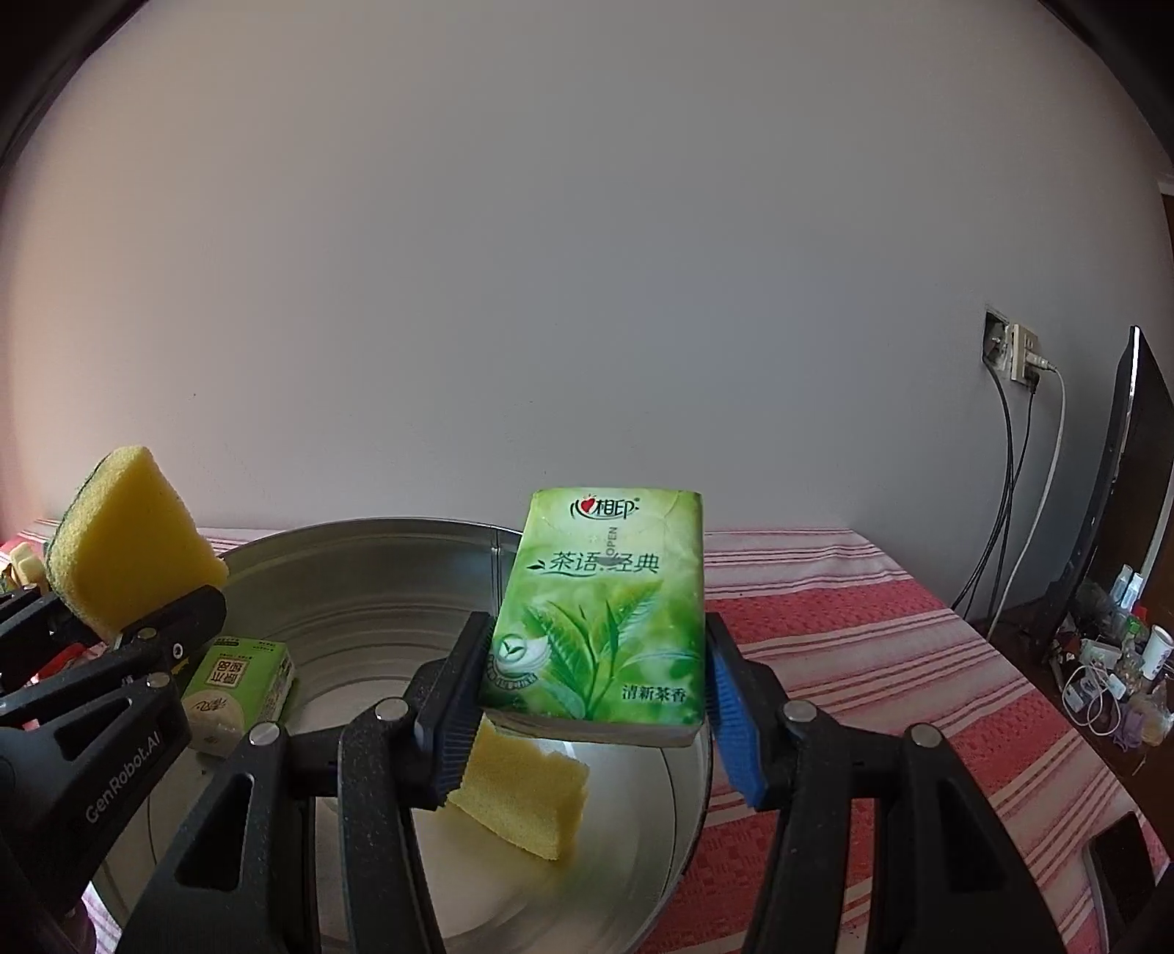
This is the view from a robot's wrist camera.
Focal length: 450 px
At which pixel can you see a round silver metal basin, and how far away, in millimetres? <352, 587>, 243 millimetres
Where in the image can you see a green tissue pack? <602, 609>
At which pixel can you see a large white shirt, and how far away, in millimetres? Not in the image.
